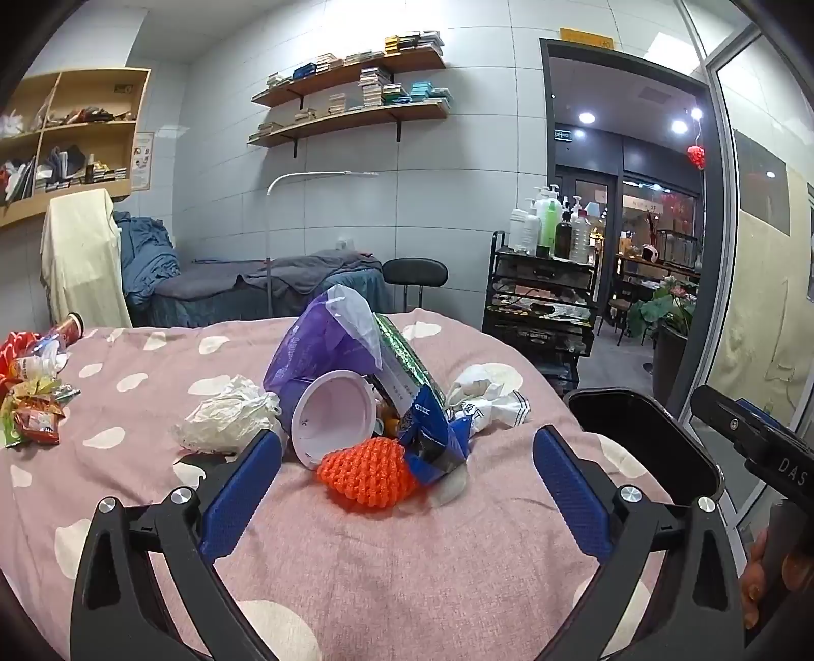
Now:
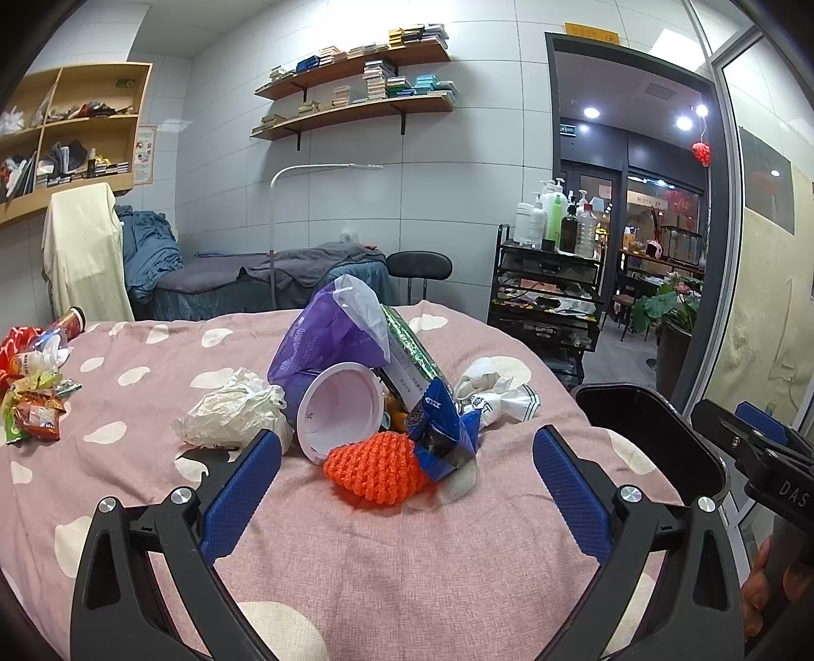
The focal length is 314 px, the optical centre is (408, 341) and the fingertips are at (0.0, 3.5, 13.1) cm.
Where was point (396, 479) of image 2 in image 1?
[387, 483]
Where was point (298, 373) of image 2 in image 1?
[293, 381]
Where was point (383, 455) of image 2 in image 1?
[374, 460]
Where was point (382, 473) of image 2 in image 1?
[374, 477]
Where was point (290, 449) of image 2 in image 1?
[286, 454]
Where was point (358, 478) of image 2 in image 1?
[350, 482]
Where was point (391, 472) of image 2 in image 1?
[382, 477]
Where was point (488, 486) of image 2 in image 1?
[478, 491]
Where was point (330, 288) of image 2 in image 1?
[323, 298]
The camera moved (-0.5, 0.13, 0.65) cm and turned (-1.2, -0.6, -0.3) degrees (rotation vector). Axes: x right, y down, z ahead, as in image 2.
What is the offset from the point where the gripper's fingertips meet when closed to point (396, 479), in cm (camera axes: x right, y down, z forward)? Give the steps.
Match in image 1: (387, 483)
Lens distortion: small
Corrected for the turn = (387, 483) rotated by (1.2, 0.6, 0.3) degrees = (390, 475)
Disparity in x = 390 - 396 = -6 px, too small to triangulate
Estimated depth: about 19.0 cm
Right of the camera: about -0.8 cm
Down from the camera: about 9.0 cm
From the fingertips = (right, down, depth) - fingertips = (-0.8, 9.0, 19.0) - (0.0, 3.5, 13.1) = (-0.8, 5.5, 5.9) cm
Would closing now pinch that exact spot? no
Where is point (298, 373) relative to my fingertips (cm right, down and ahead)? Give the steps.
Match in image 1: (293, 381)
Lens distortion: small
Corrected for the turn = (293, 381) rotated by (1.2, 0.6, 0.3) degrees = (297, 374)
Disparity in x = 297 - 298 = -1 px, too small to triangulate
Estimated depth: about 27.0 cm
Right of the camera: about -9.9 cm
Down from the camera: about 3.0 cm
From the fingertips = (right, down, depth) - fingertips = (-9.9, 3.0, 27.0) - (0.0, 3.5, 13.1) = (-9.9, -0.5, 13.9) cm
Would closing now pinch that exact spot? no
